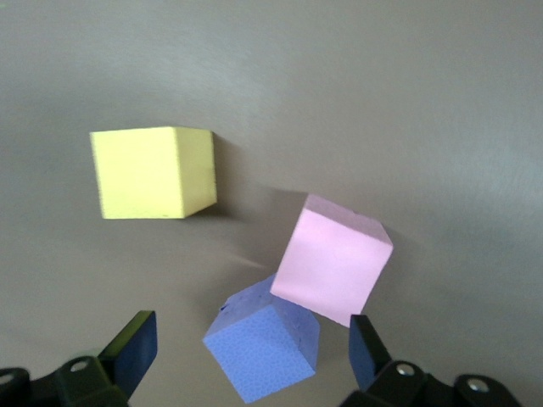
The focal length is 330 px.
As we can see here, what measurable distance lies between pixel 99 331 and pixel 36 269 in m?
0.087

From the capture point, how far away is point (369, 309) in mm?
274

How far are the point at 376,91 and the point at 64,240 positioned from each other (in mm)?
304

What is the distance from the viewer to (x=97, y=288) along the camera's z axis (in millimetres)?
312

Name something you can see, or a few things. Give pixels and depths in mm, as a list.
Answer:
- purple foam cube (265, 351): 226 mm
- pink block (332, 270): 211 mm

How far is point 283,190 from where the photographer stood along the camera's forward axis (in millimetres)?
266

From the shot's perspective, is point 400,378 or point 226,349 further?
point 226,349

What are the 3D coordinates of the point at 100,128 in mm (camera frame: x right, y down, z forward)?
(-150, -68, 281)

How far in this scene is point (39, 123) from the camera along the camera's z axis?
0.290 m

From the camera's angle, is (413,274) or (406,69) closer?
(406,69)

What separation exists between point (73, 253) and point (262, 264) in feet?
0.599

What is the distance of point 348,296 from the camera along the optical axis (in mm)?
212

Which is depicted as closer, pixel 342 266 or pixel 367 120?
pixel 342 266

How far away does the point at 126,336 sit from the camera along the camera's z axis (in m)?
0.126

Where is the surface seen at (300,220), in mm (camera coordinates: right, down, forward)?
(17, 9, 209)

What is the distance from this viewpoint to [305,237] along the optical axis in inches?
8.26

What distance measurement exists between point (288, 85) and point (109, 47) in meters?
0.152

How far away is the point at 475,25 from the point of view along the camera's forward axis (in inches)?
8.79
